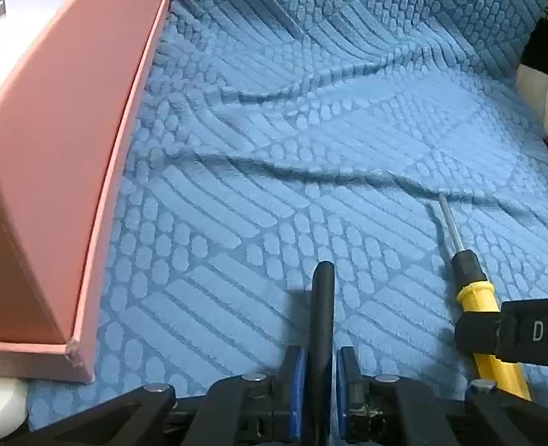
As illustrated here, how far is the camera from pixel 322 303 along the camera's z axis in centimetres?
15.6

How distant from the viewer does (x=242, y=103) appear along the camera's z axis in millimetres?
255

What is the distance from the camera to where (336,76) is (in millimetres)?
294

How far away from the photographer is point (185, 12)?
305 millimetres

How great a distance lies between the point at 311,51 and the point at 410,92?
77 mm

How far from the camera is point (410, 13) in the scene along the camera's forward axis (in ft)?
1.126

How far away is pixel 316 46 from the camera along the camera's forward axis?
311 millimetres

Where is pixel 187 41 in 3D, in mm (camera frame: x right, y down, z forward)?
(-62, -126, 287)

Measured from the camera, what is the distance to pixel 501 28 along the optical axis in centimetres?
34.9

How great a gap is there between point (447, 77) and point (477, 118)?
45mm

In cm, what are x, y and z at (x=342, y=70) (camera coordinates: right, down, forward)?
(4.6, -10.8, 29.7)

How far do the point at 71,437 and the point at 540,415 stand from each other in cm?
9.5

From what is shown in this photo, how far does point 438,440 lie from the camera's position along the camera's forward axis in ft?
0.222

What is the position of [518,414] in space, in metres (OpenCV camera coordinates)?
(0.050, 0.039, 0.076)

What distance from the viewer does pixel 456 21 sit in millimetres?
348
